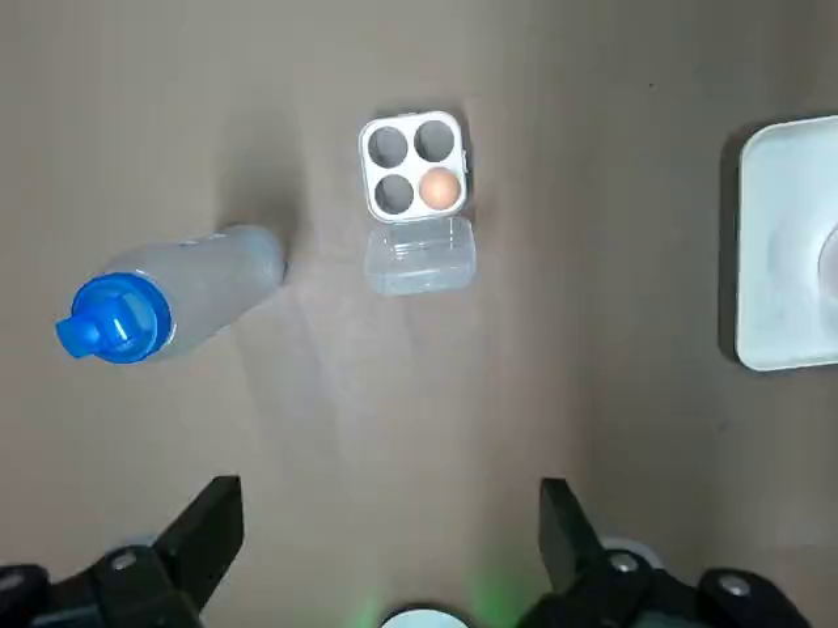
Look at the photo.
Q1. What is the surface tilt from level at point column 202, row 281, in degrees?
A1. 86°

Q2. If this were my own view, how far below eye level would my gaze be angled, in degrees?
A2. 76°

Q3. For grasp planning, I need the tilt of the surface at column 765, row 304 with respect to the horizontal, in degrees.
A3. 1°

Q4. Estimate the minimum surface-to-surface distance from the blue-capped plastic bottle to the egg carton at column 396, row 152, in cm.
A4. 11 cm

